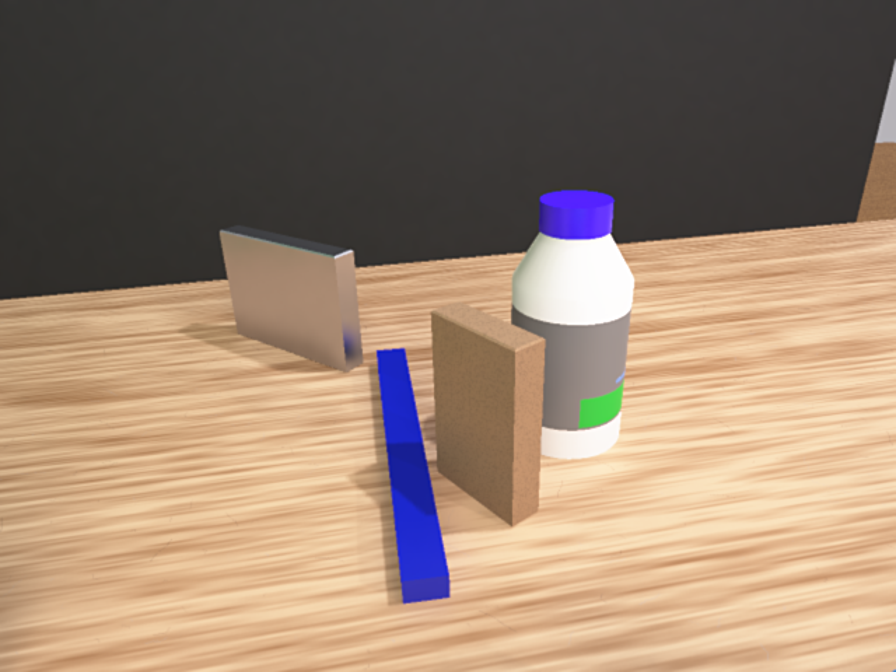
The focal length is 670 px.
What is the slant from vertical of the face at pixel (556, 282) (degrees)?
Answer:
31°
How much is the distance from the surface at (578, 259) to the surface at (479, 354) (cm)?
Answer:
6.1 cm
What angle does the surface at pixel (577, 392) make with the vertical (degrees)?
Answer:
0°
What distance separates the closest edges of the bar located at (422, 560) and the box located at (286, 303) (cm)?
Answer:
0.9 cm
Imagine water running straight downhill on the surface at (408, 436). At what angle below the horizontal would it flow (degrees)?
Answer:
0°
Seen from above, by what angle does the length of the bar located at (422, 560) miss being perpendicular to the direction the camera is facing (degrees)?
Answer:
82°
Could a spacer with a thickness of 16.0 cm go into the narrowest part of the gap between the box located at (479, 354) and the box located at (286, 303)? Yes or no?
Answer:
No
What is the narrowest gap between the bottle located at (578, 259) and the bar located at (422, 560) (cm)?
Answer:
4.4 cm
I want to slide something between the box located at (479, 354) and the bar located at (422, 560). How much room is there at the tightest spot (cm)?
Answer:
0.5 cm
